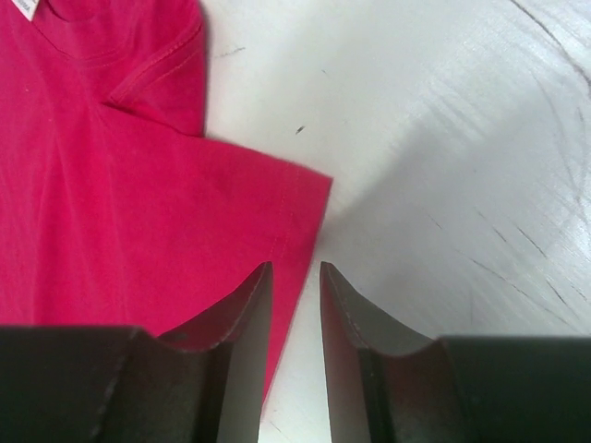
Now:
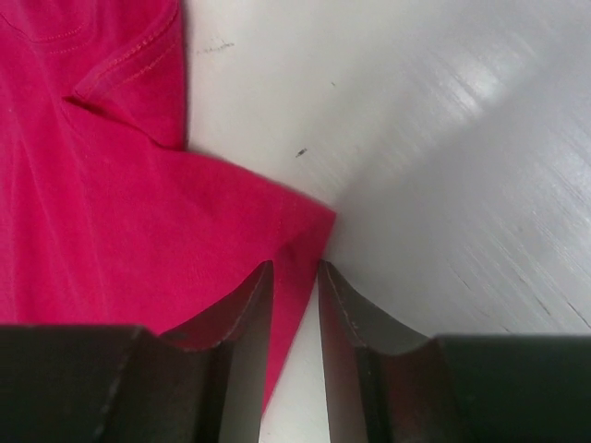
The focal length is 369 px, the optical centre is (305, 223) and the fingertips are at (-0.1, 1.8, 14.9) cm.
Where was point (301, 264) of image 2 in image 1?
[303, 227]
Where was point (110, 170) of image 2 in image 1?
[137, 160]
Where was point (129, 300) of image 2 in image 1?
[147, 283]
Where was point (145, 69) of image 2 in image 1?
[175, 69]
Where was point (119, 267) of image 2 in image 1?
[140, 250]
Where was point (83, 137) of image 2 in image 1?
[115, 133]
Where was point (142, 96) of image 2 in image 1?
[171, 91]
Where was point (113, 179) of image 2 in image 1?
[139, 168]
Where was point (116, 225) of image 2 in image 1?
[140, 210]
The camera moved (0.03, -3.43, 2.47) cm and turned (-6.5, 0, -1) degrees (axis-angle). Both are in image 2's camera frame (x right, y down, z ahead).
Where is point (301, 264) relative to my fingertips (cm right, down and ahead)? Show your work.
Match in image 1: (303, 227)
Lens distortion: small
Without the rotation = (303, 227) rotated by (6.5, 0, 1) degrees = (303, 185)
Parallax in y = 185 − 264 = -79 px
Pixels from centre = 185 − 223 = -38 px
Depth = (focal length × move down − pixels from centre × move ahead) / parallax = (369 × (-3.43) − (-38) × 2.47) / (-79) = (-1265.67 − (-93.86)) / (-79) = -1171.81 / (-79) = 14.8 cm
Right of the camera = (x − centre x) × depth / focal length = (301 − 305) × 14.8 / 369 = -0.2 cm
Down from the camera = (y − centre y) × depth / focal length = (264 − 223) × 14.8 / 369 = 1.6 cm
Offset = (right, down, depth) − fingertips = (-0.2, 1.6, 14.8) − (-0.1, 1.8, 14.9) = (-0.1, -0.2, -0.1) cm
Between the fingers? yes
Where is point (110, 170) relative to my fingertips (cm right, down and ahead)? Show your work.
Match in image 1: (137, 160)
Lens distortion: small
Without the rotation = (137, 160) rotated by (6.5, 0, 1) degrees = (134, 113)
Parallax in y = 113 − 170 = -57 px
Pixels from centre = 113 − 223 = -110 px
Depth = (focal length × move down − pixels from centre × move ahead) / parallax = (369 × (-3.43) − (-110) × 2.47) / (-57) = (-1265.67 − (-271.7)) / (-57) = -993.97 / (-57) = 17.4 cm
Right of the camera ≈ -9.3 cm
Down from the camera ≈ -2.6 cm
Offset = (right, down, depth) − fingertips = (-9.3, -2.6, 17.4) − (-0.1, 1.8, 14.9) = (-9.2, -4.4, 2.5) cm
Between the fingers? no
